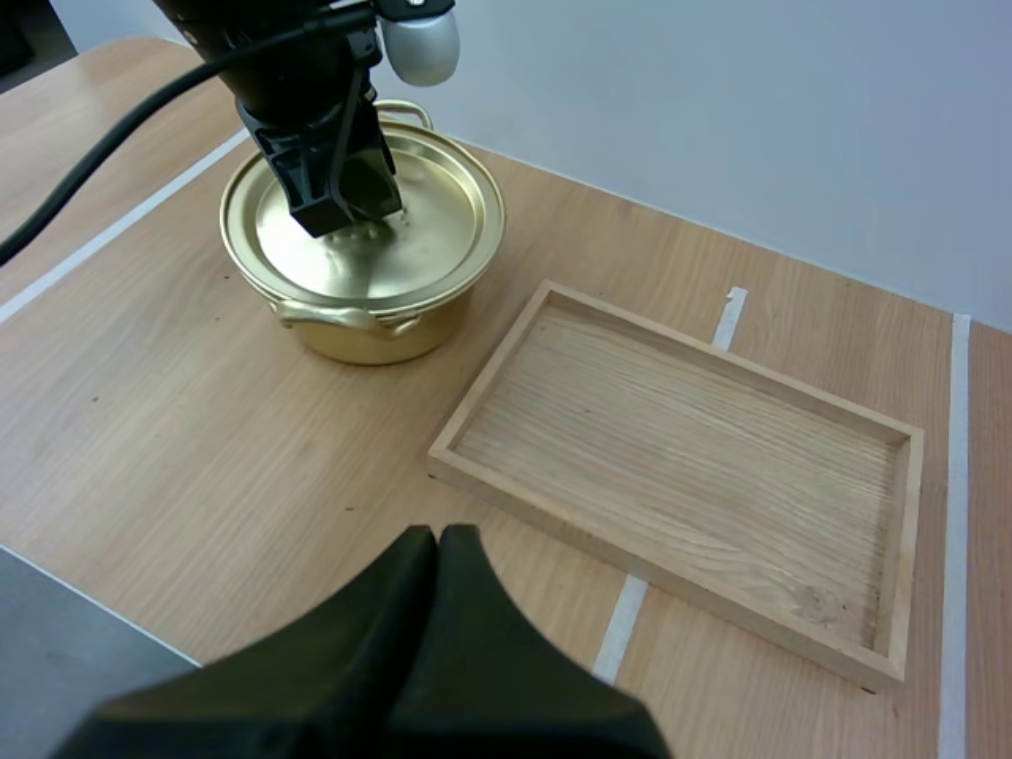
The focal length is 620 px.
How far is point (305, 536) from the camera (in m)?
0.332
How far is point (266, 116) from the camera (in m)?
0.266
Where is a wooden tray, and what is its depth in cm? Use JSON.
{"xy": [680, 429], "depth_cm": 38.0}
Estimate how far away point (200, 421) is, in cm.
36.9
